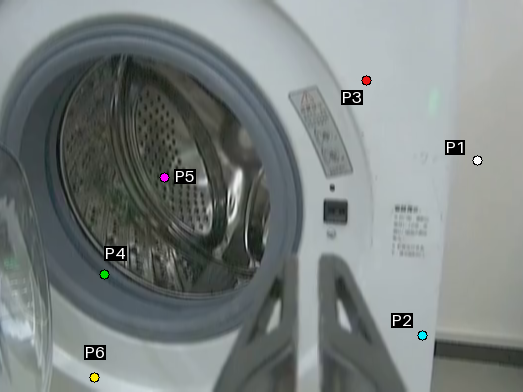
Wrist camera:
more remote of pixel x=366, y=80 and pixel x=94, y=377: Pixel x=94, y=377.
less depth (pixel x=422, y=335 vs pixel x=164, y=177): Pixel x=422, y=335.
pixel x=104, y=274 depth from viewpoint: 24 inches.
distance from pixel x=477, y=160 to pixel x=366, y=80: 22 inches.
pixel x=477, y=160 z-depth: 34 inches.
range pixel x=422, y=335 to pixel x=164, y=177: 24 inches.
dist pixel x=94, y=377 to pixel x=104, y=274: 5 inches.
